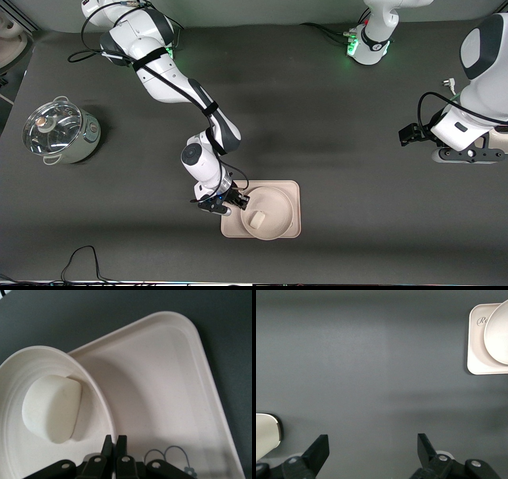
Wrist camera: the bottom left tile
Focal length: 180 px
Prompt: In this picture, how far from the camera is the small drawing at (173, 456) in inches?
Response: around 6.3in

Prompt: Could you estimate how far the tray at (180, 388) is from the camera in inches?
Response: around 6.4in

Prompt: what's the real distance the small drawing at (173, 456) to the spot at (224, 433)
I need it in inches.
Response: around 1.8in

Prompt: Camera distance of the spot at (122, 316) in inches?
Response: around 7.8in

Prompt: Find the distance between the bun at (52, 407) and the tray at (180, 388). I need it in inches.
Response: around 4.7in

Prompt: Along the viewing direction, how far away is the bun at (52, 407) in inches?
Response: around 6.8in

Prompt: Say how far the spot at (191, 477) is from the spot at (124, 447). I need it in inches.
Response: around 2.2in

